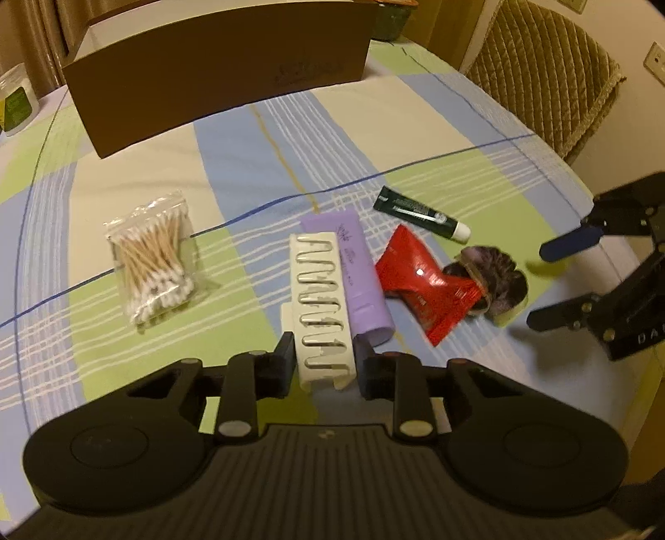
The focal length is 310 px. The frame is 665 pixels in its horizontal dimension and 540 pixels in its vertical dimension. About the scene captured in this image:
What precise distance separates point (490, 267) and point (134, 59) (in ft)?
1.095

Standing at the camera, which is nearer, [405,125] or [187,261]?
[187,261]

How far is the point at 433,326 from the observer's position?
0.191 m

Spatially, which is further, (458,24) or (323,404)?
(458,24)

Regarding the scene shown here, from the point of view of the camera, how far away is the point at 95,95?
191 millimetres

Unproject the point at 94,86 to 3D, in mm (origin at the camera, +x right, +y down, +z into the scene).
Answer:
(-208, -160, 183)

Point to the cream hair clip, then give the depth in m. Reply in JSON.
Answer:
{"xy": [322, 308], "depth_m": 0.156}

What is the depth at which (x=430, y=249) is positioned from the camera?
0.234m

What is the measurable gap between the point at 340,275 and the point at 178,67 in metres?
0.247

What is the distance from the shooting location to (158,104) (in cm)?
24.4

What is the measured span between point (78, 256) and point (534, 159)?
0.516 metres

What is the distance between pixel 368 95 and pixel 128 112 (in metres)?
0.276

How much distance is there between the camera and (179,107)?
263mm

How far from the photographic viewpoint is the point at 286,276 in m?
0.211

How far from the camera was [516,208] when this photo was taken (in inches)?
10.69

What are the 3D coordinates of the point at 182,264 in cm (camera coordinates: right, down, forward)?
(-10.0, -0.1, 19.8)

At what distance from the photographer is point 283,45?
26.2 cm

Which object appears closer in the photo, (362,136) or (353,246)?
(353,246)
